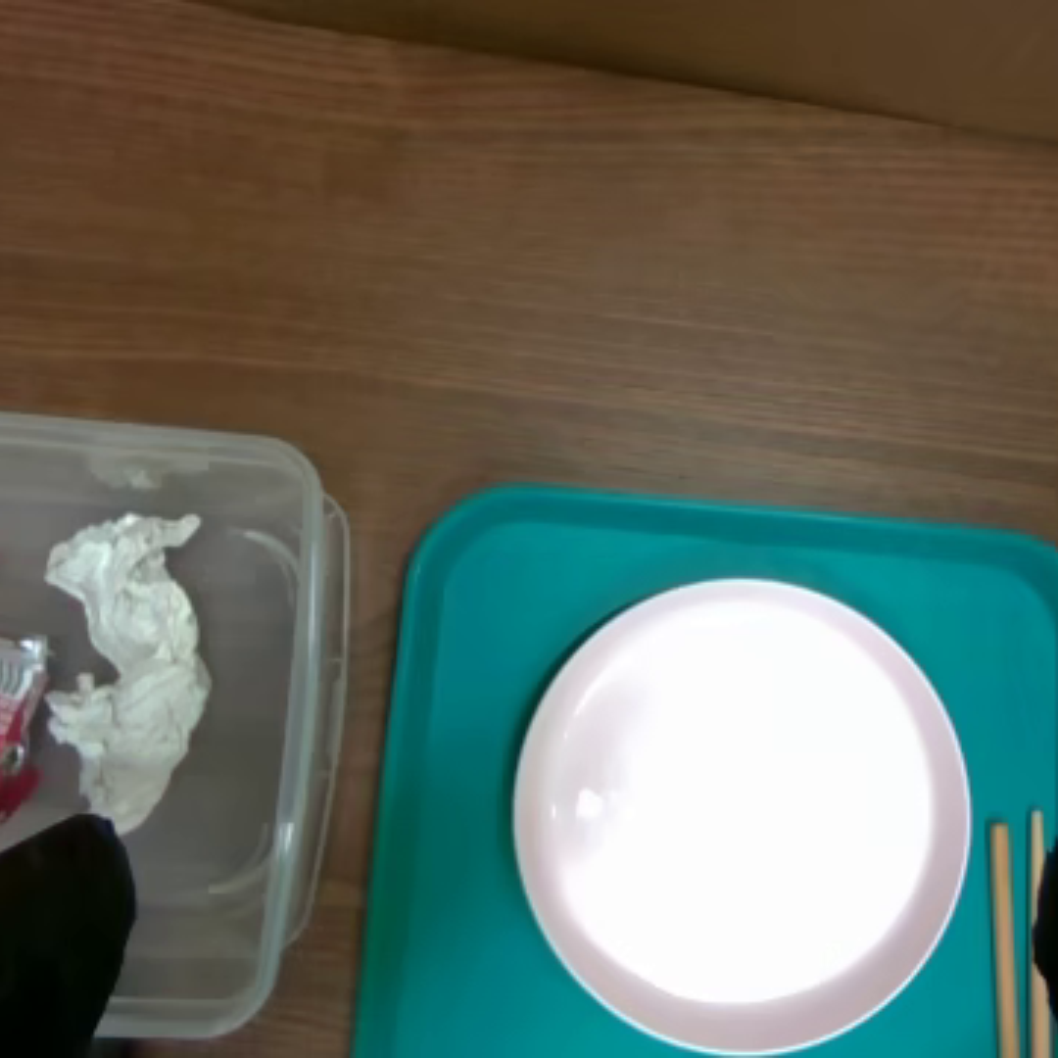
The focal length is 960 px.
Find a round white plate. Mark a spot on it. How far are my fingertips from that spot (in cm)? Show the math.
Where the fingertips would meet: pixel (577, 869), depth ≈ 9.5 cm
Round white plate: pixel (739, 792), depth ≈ 40.1 cm
Forward = object depth - fingertip depth = 40.1 - 9.5 = 30.6 cm
Right of the fingertips ≈ 6.5 cm
Down from the fingertips ≈ 7.6 cm
Straight-line distance = √(forward² + right² + down²) = √(30.6² + 6.5² + 7.6²) = 32.2 cm
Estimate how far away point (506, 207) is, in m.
0.44
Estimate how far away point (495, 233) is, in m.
0.44
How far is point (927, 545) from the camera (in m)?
0.42
